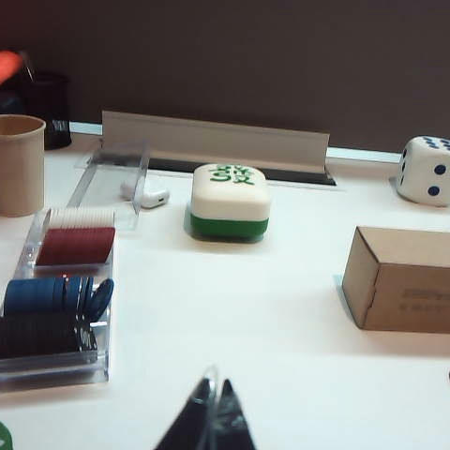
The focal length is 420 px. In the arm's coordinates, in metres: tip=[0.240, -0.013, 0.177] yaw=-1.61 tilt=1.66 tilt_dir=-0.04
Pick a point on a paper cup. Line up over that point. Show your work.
Paper cup: pixel (6, 164)
Where the gripper would land: below the image
Gap right in the image ≈ -0.240 m
Gap up in the image ≈ 0.347 m
Image right, in the arm's axes = (cos(yaw), sin(yaw)) = (cos(-1.61), sin(-1.61)) = (-0.039, -0.999)
Image up, in the arm's axes = (-sin(yaw), cos(yaw)) = (0.999, -0.039)
Move = gap right * image right + gap up * image up = -0.240 * (-0.039, -0.999) + 0.347 * (0.999, -0.039) = (0.356, 0.226) m
New position = tip + move = (0.240, -0.013) + (0.356, 0.226) = (0.596, 0.213) m
Distance to move = sqrt(0.356^2 + 0.226^2) = 0.422 m
Lined up already (within 0.02 m)? 0.422 >= 0.02, so no
